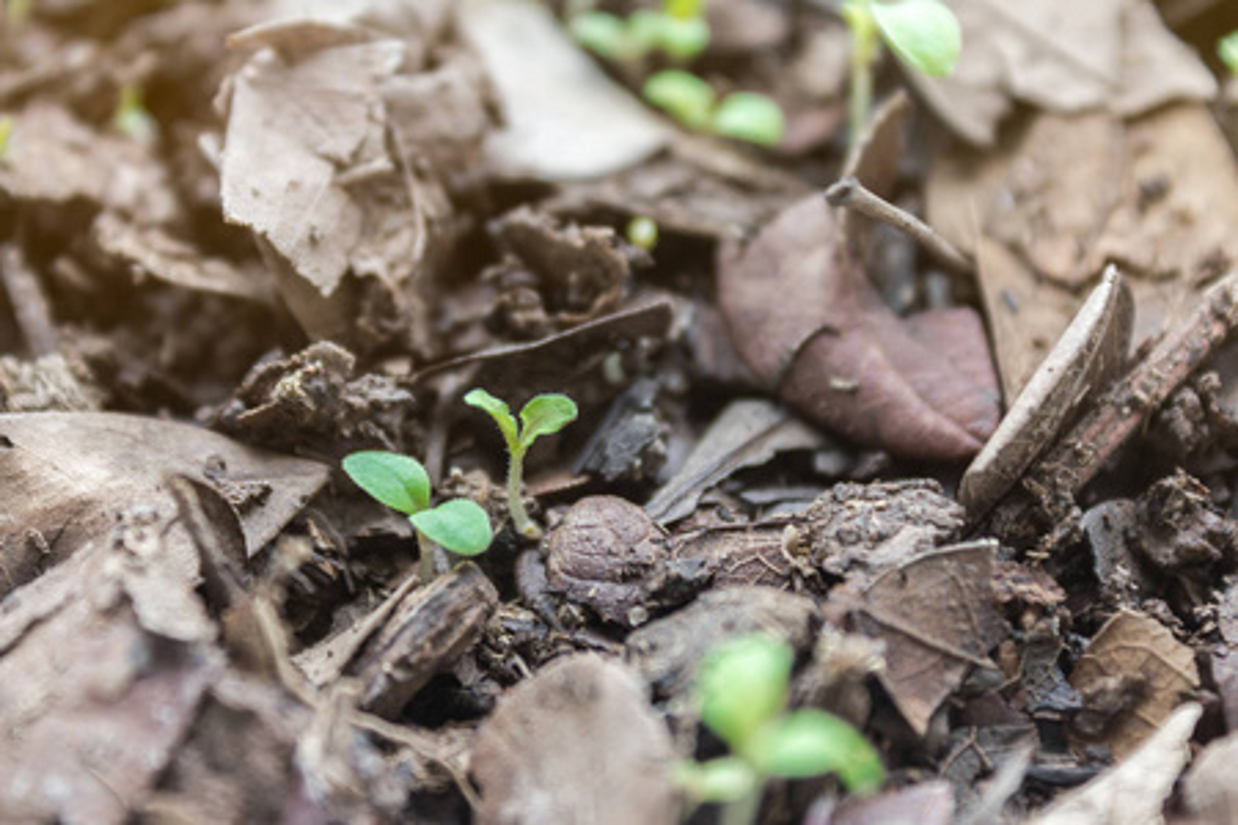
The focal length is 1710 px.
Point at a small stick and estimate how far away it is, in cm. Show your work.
Location: (898, 221)
Opposite edges: (834, 185), (975, 268)
Size in pixels = sqrt((975 - 834)^2 + (268 - 185)^2) = 164 px
True size: about 2.3 cm
Distance = focal length * true size / size in pixels = 1710 * 2.3 / 164 = 24.0 cm
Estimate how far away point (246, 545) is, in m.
0.223
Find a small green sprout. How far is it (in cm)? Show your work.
Location: (524, 441)
Opposite edges: (521, 534), (532, 400)
Size in pixels = sqrt((532 - 521)^2 + (534 - 400)^2) = 134 px
True size: about 1.8 cm
Distance = focal length * true size / size in pixels = 1710 * 1.8 / 134 = 23.0 cm
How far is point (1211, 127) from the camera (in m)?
0.269
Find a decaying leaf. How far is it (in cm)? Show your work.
Location: (348, 163)
Opposite edges: (337, 23), (361, 339)
Size in pixels = sqrt((361 - 337)^2 + (339 - 23)^2) = 317 px
True size: about 4.7 cm
Distance = focal length * true size / size in pixels = 1710 * 4.7 / 317 = 25.4 cm
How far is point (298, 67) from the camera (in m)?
0.258
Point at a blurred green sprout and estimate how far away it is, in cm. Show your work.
Location: (713, 111)
Opposite edges: (645, 83), (785, 130)
Size in pixels = sqrt((785 - 645)^2 + (130 - 83)^2) = 148 px
True size: about 2.5 cm
Distance = focal length * true size / size in pixels = 1710 * 2.5 / 148 = 28.9 cm
